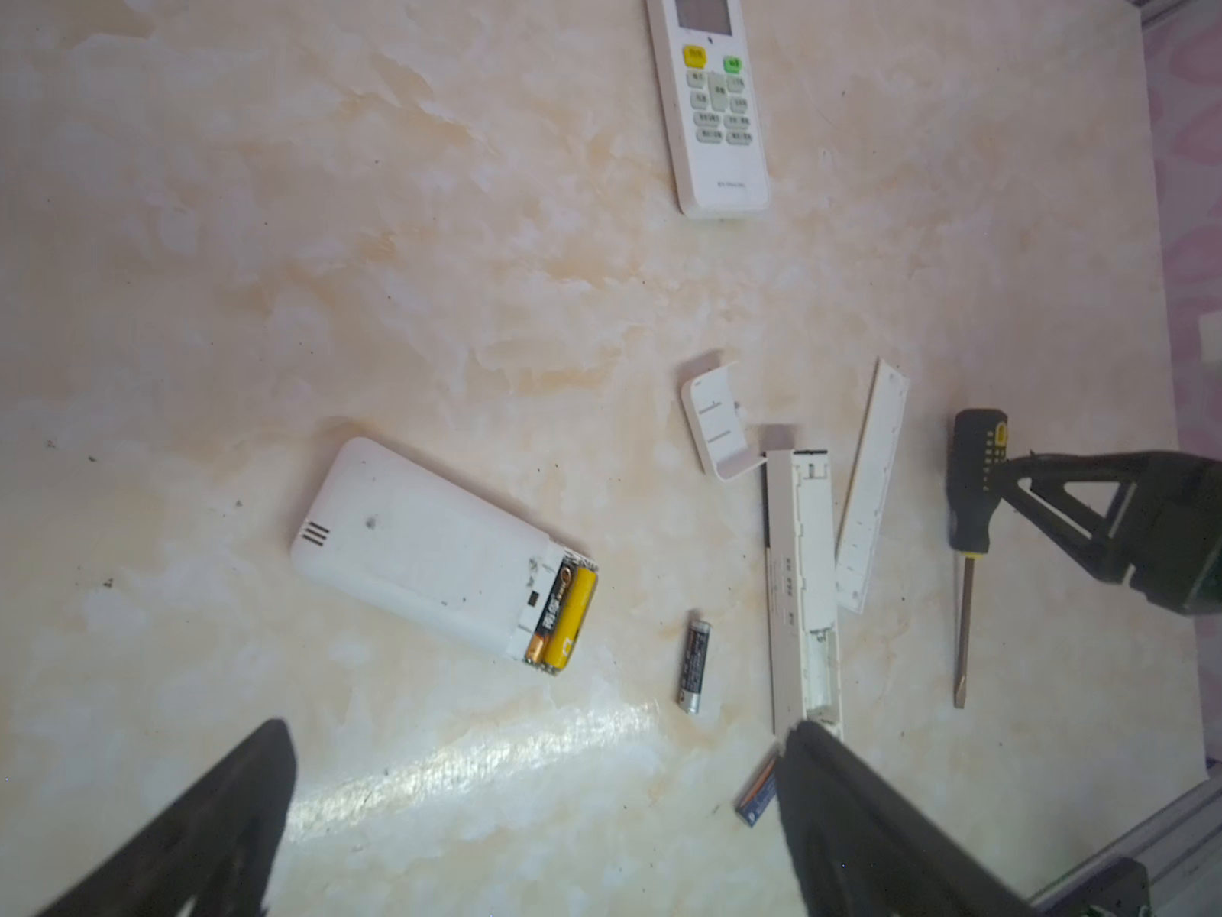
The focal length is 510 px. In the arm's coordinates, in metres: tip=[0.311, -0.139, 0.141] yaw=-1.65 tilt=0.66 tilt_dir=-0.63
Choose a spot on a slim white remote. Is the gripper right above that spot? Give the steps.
Slim white remote: pixel (705, 74)
Spot straight below the gripper: (417, 620)
Error right in the image ≈ 0.144 m
Error up in the image ≈ 0.253 m
Image right, in the arm's axes = (cos(yaw), sin(yaw)) = (cos(-1.65), sin(-1.65)) = (-0.079, -0.997)
Image up, in the arm's axes = (-sin(yaw), cos(yaw)) = (0.997, -0.079)
Move = error right × image right + error up × image up = 0.144 × (-0.079, -0.997) + 0.253 × (0.997, -0.079) = (0.241, -0.164) m
New position = tip + move = (0.311, -0.139) + (0.241, -0.164) = (0.552, -0.303) m
Distance to move = √(0.241² + (-0.164)²) = 0.292 m
Lined up (within 0.02 m)? 0.292 ≥ 0.02, so no
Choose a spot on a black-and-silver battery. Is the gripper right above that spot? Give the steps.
Black-and-silver battery: pixel (690, 692)
Spot straight below the gripper: (417, 620)
Error right in the image ≈ 0.139 m
Error up in the image ≈ -0.047 m
Image right, in the arm's axes = (cos(yaw), sin(yaw)) = (cos(-1.65), sin(-1.65)) = (-0.079, -0.997)
Image up, in the arm's axes = (-sin(yaw), cos(yaw)) = (0.997, -0.079)
Move = error right × image right + error up × image up = 0.139 × (-0.079, -0.997) + (-0.047) × (0.997, -0.079) = (-0.058, -0.135) m
New position = tip + move = (0.311, -0.139) + (-0.058, -0.135) = (0.253, -0.274) m
Distance to move = √((-0.058)² + (-0.135)²) = 0.147 m
Lined up (within 0.02 m)? 0.147 ≥ 0.02, so no
